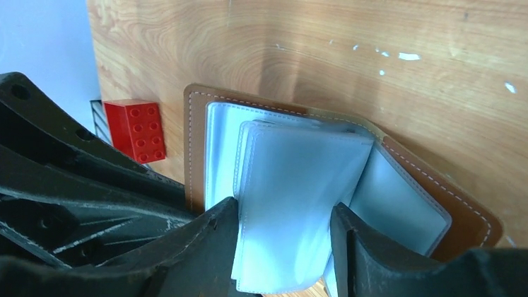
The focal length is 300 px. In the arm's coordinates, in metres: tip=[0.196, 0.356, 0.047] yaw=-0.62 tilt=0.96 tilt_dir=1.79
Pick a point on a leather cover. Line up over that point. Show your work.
Leather cover: pixel (474, 231)
Spot straight below the gripper: (283, 204)
Gap right in the image ≈ 0.078 m
Gap up in the image ≈ 0.006 m, after correcting for the viewing angle (in raw pixels, the point is below the landing spot)
Image right, in the arm's axes = (cos(yaw), sin(yaw)) = (cos(-0.62), sin(-0.62)) = (0.814, -0.581)
Image up, in the arm's axes = (-sin(yaw), cos(yaw)) = (0.581, 0.814)
Move = gap right × image right + gap up × image up = 0.078 × (0.814, -0.581) + 0.006 × (0.581, 0.814) = (0.067, -0.040) m
New position = tip + move = (0.196, 0.356) + (0.067, -0.040) = (0.263, 0.316) m
Distance to move = √(0.067² + (-0.040)²) = 0.078 m
Already lined up (within 0.02 m)? 0.078 ≥ 0.02, so no
